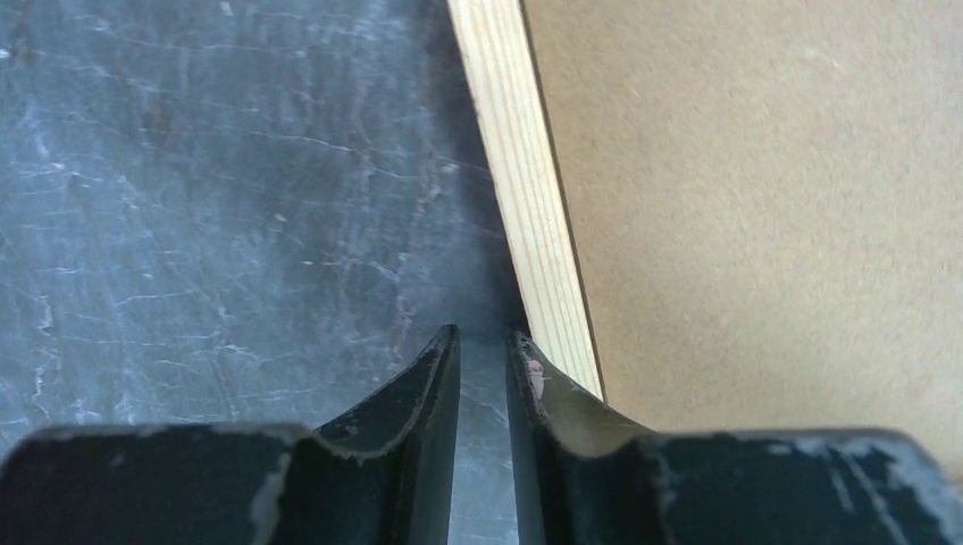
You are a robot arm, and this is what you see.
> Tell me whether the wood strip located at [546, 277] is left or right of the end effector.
I'd say right.
